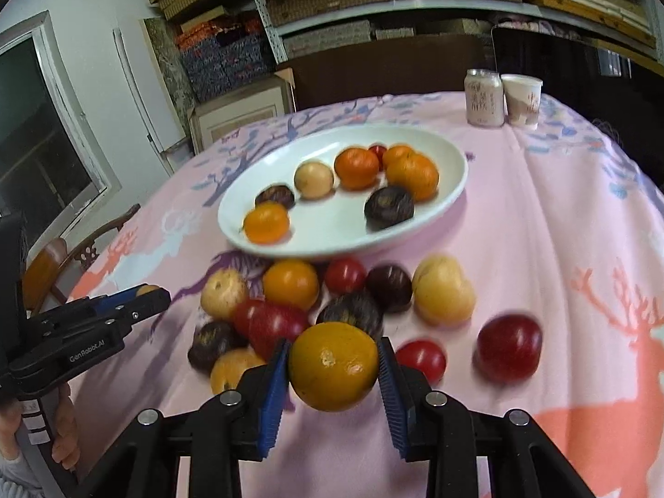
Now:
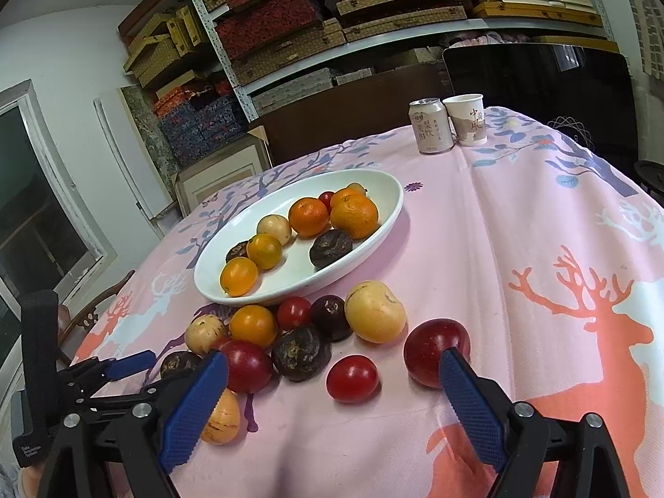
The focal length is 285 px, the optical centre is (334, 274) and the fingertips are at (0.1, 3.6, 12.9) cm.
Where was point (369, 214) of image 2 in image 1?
[432, 177]
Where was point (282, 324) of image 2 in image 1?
[330, 287]
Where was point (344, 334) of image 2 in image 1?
[402, 307]
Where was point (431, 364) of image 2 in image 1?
[511, 360]
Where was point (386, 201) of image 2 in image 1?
[447, 167]
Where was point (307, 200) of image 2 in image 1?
[357, 150]
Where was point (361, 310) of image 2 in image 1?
[435, 289]
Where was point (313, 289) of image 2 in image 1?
[368, 252]
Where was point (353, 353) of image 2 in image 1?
[416, 332]
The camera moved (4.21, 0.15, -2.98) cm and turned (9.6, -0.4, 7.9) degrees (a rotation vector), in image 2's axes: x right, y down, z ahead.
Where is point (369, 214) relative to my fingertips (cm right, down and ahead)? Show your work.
Same point in image 1: (432, 177)
Lens distortion: too large to triangulate
Depth by eye ≈ 26.4 cm
Right of the camera = (x - centre x) * depth / focal length = (369 - 334) * 26.4 / 285 = 3.2 cm
Down from the camera = (y - centre y) * depth / focal length = (214 - 274) * 26.4 / 285 = -5.6 cm
From the fingertips = (right, down, depth) - fingertips = (3.2, -5.6, 26.4) - (0.1, 3.6, 12.9) = (3.1, -9.2, 13.5) cm
Between the fingers? no
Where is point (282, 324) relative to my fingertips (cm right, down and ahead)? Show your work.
Same point in image 1: (330, 287)
Lens distortion: small
Without the rotation = (330, 287) rotated by (-9.6, 0.4, -7.9) degrees = (337, 336)
Parallax in x = 337 - 282 = 55 px
Pixels from centre = 337 - 334 = 3 px
Depth = (focal length * move right - pixels from centre * move ahead) / parallax = (285 * 4.21 - 3 * (-2.98)) / 55 = (1199.85 - (-8.94)) / 55 = 1208.79 / 55 = 22.0 cm
Right of the camera ≈ -4.1 cm
Down from the camera ≈ 4.0 cm
From the fingertips = (right, down, depth) - fingertips = (-4.1, 4.0, 22.0) - (0.1, 3.6, 12.9) = (-4.2, 0.4, 9.1) cm
Between the fingers? no
